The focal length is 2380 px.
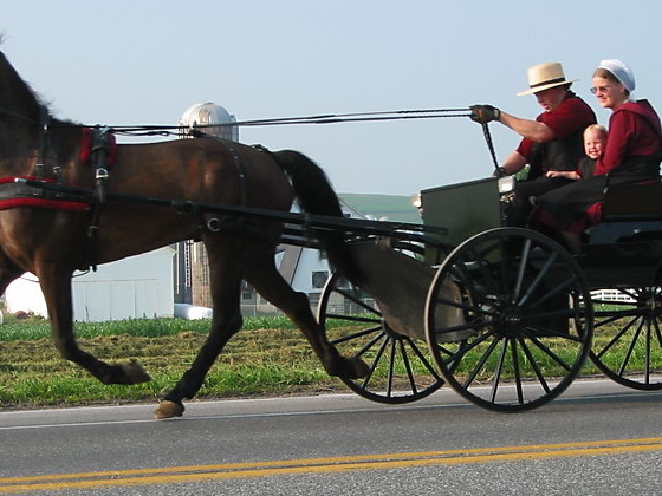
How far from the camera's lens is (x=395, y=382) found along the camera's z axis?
2049cm

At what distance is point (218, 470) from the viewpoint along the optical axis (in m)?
11.5

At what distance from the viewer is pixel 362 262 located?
56.8ft

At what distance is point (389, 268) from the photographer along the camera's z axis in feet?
56.0

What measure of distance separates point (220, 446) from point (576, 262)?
3574 millimetres

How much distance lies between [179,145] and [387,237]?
64.1 inches

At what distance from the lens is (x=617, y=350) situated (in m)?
28.7

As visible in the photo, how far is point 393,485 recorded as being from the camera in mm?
10528

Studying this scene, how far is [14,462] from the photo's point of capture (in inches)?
488

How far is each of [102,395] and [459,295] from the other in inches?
180

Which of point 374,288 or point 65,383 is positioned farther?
point 65,383

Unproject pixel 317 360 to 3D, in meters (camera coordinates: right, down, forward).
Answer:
(-0.16, 1.35, 28.53)

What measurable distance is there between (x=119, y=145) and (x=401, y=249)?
2374 millimetres

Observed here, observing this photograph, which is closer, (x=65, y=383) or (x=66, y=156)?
(x=66, y=156)

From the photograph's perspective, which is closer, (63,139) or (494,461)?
(494,461)

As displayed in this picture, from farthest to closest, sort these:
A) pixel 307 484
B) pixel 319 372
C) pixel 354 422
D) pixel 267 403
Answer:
pixel 319 372 > pixel 267 403 > pixel 354 422 > pixel 307 484

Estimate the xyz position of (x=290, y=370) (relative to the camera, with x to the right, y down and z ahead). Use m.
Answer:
(-0.38, 1.14, 22.22)

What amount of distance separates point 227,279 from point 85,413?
61.5 inches

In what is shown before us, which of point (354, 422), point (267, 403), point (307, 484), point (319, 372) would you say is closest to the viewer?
point (307, 484)

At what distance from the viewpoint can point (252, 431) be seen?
14.2 m

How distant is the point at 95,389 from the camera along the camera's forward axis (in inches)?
807

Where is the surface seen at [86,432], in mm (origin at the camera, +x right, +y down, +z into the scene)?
(-1500, 1137, 14670)

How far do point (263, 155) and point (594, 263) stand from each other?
9.17ft
